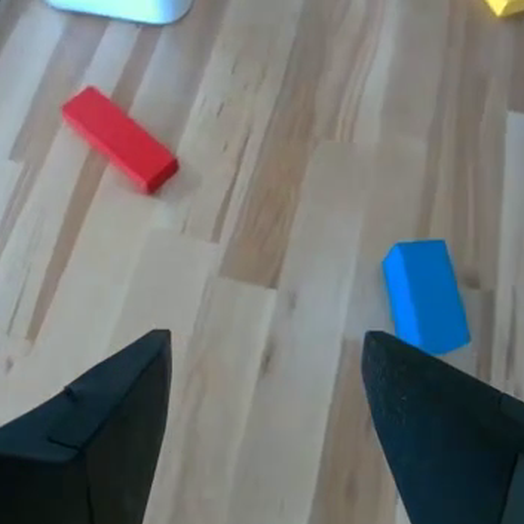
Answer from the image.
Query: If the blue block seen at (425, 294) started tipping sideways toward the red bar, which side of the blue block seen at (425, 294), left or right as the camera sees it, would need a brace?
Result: left
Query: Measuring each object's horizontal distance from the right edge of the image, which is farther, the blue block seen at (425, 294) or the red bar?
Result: the red bar
